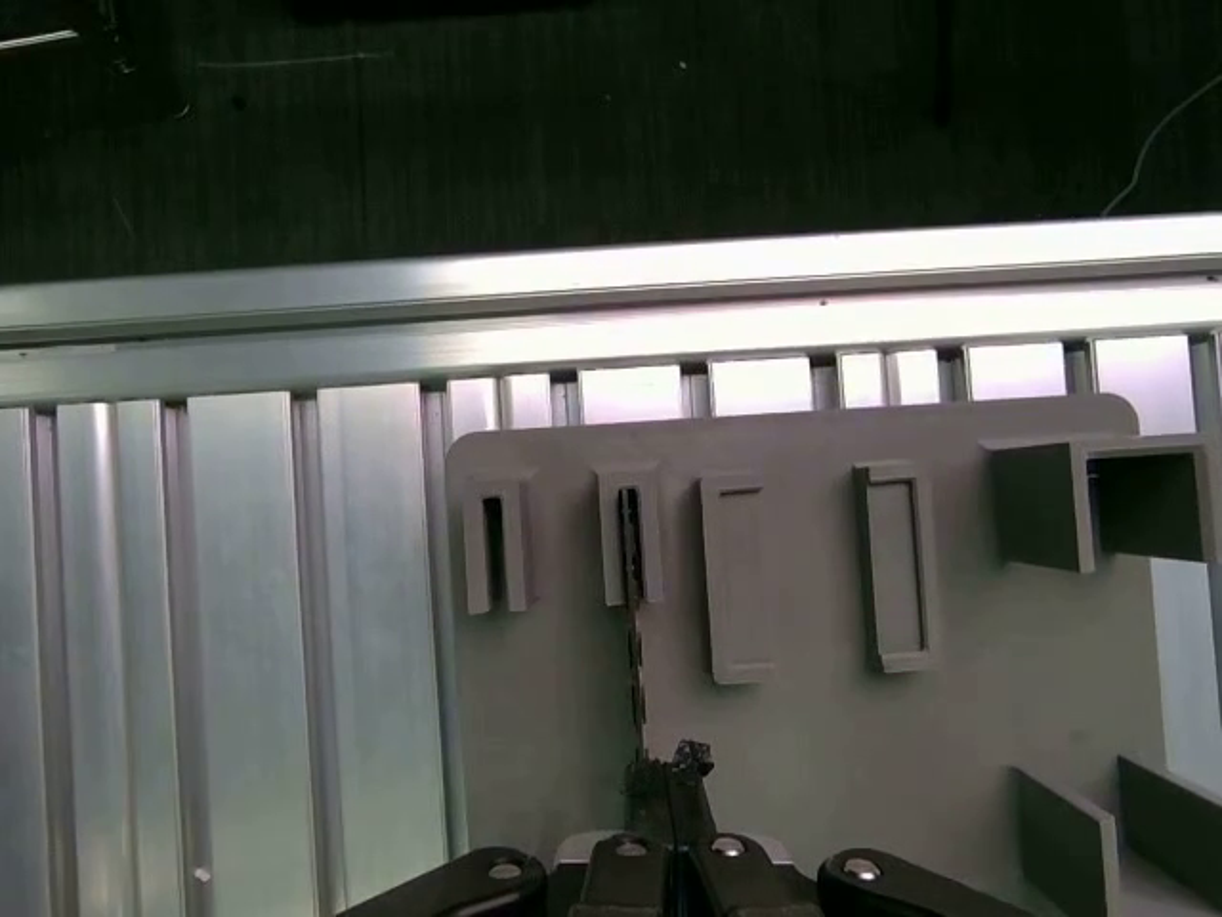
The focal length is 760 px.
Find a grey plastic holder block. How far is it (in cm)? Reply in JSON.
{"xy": [898, 554], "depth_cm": 21.4}
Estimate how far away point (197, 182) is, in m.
1.052
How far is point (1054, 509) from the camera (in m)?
0.194
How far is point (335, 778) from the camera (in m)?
0.226
